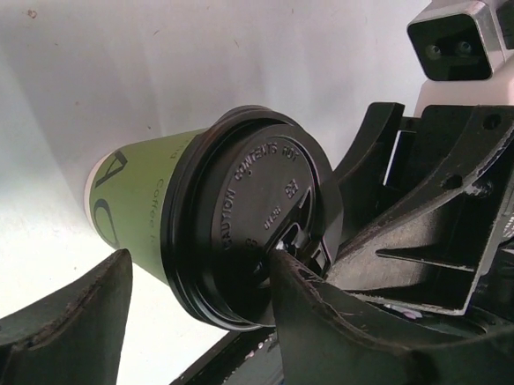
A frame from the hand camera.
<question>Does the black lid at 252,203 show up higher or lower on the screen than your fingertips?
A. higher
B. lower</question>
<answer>A</answer>
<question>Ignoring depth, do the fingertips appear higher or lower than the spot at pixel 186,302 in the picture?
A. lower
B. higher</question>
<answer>B</answer>
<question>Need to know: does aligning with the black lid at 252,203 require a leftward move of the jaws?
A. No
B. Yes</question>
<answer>A</answer>
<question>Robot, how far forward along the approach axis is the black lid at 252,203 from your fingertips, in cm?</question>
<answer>0.8 centimetres</answer>
